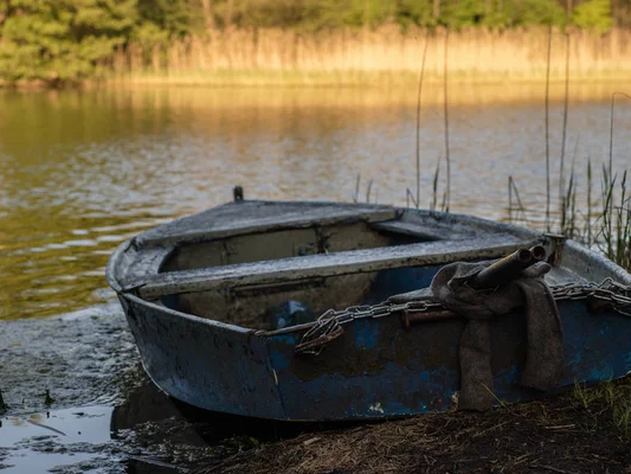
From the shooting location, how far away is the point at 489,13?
1502 inches

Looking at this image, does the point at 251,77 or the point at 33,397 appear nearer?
the point at 33,397

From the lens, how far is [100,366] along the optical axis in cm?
585

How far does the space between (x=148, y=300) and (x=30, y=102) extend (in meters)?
24.2

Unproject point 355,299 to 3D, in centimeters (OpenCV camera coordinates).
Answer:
(23, 35, 573)

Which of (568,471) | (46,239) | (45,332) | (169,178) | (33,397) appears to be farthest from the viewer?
(169,178)

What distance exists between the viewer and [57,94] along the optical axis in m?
31.2

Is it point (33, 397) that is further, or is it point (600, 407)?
point (33, 397)

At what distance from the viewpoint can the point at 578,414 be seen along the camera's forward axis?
3973 mm

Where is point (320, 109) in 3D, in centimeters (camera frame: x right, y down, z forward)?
(11, -289, 2319)

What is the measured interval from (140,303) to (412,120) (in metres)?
16.0

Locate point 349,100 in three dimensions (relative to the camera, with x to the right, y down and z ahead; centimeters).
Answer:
(85, -338, 2531)

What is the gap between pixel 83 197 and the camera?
40.7ft

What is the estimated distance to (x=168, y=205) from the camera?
11.9 metres

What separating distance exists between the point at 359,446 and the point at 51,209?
330 inches

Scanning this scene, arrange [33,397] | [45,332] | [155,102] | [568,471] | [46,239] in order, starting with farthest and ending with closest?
[155,102] > [46,239] > [45,332] > [33,397] > [568,471]

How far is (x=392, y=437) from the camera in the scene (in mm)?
3910

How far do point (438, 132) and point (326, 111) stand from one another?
492cm

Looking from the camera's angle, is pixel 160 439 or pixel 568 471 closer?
pixel 568 471

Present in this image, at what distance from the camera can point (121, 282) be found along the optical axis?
17.1ft

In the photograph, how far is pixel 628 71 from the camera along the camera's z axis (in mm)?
27282

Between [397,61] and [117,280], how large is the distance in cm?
2267

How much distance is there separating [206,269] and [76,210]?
667 cm
